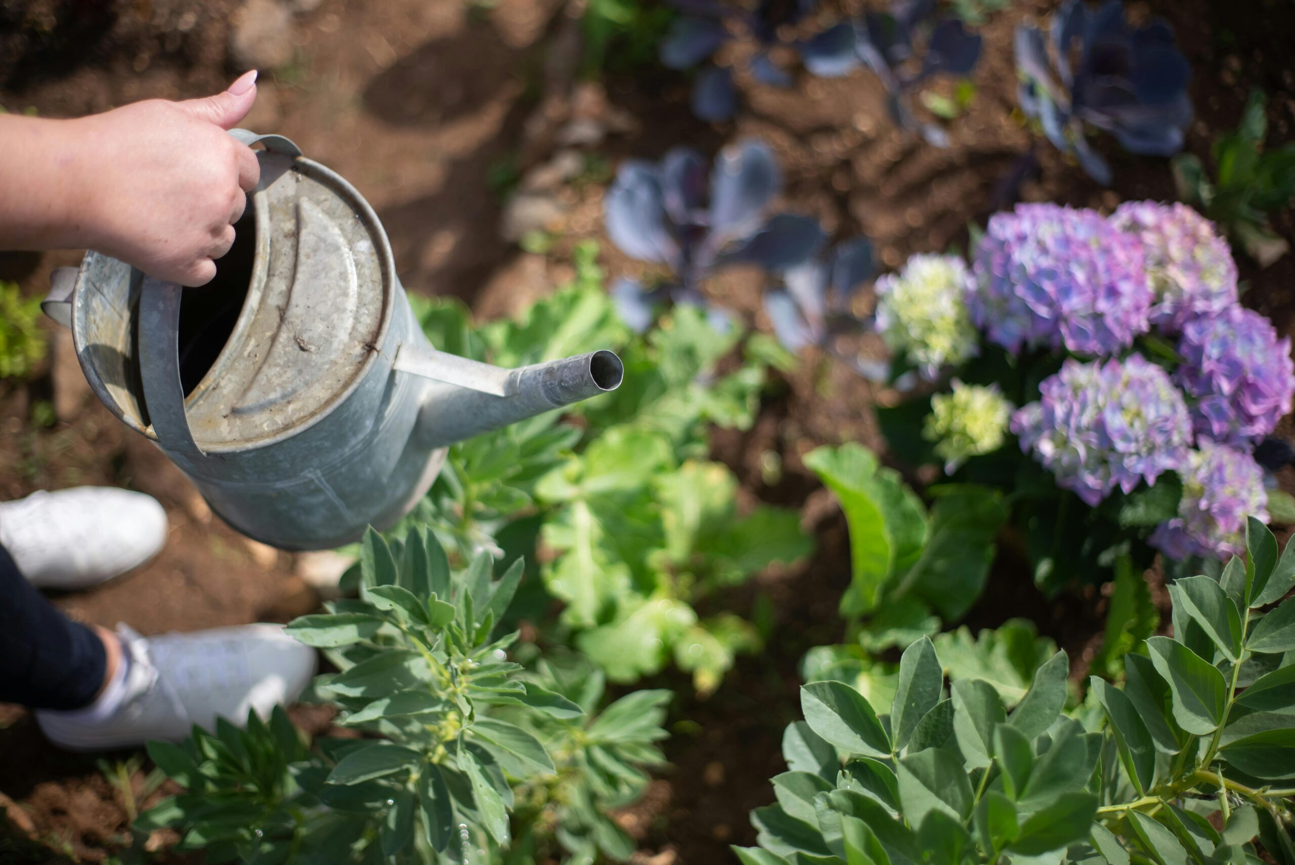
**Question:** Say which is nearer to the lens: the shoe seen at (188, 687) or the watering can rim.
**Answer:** the watering can rim

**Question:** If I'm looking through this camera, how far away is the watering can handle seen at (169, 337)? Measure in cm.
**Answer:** roughly 46.7 centimetres

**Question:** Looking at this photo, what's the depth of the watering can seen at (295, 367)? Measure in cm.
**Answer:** roughly 50.7 centimetres

